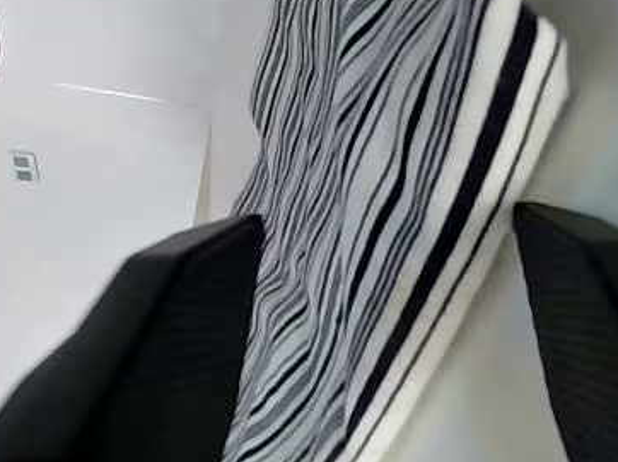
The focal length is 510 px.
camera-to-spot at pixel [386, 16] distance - 6.0 in.
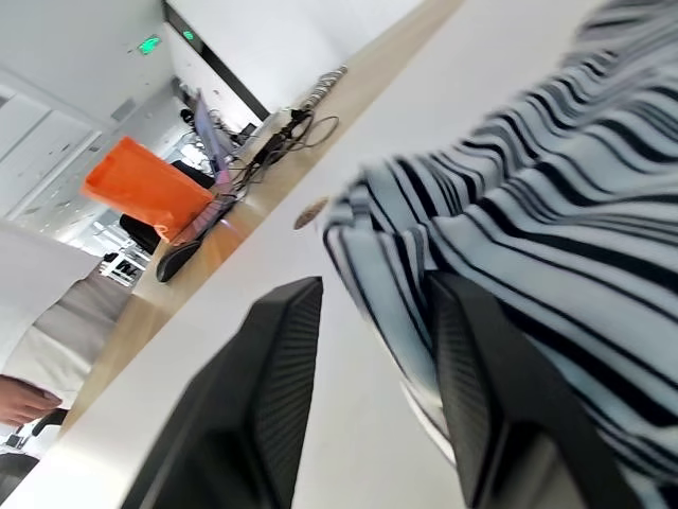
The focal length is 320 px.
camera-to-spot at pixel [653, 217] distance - 3.9 in.
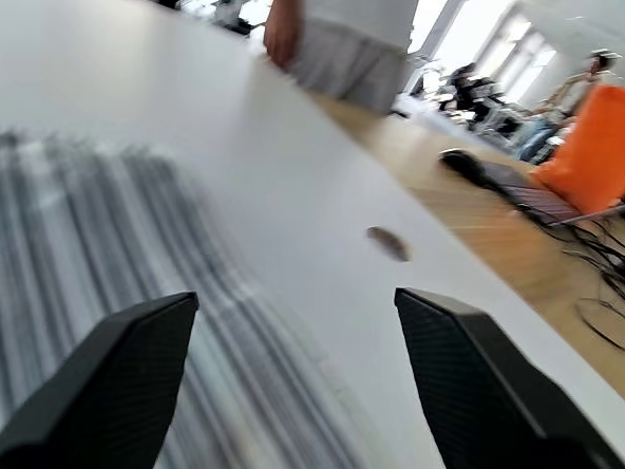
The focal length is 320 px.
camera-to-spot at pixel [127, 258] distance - 6.4 in.
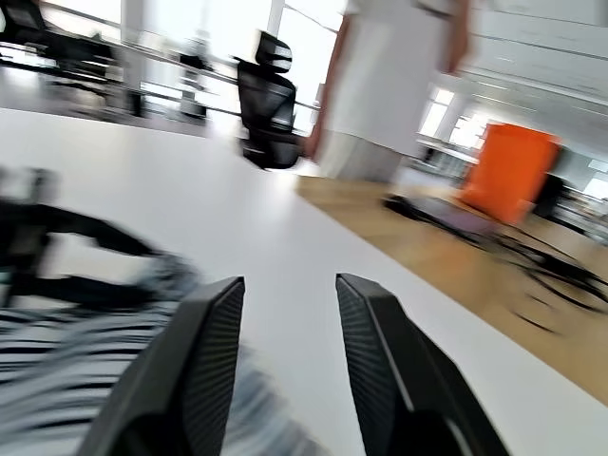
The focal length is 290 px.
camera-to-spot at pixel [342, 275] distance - 3.8 in.
